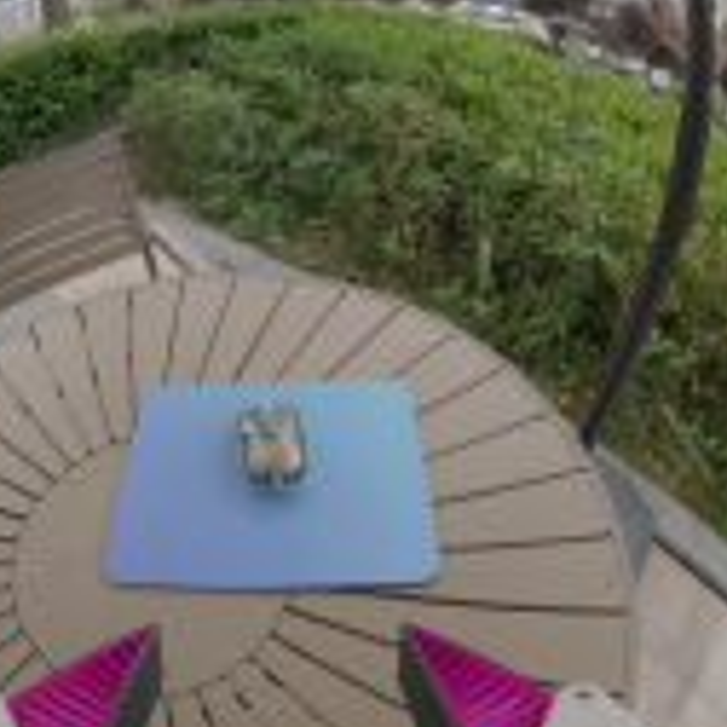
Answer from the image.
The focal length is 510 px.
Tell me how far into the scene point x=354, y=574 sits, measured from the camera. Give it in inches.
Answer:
13.8 inches from the camera.
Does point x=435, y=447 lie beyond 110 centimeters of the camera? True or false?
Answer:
false
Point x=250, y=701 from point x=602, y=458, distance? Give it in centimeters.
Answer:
I'd say 127.9 centimeters.
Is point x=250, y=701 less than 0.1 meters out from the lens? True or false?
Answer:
false
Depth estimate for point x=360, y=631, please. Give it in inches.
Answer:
Its depth is about 12.7 inches.
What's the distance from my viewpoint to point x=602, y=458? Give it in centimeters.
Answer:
Roughly 130.5 centimeters.
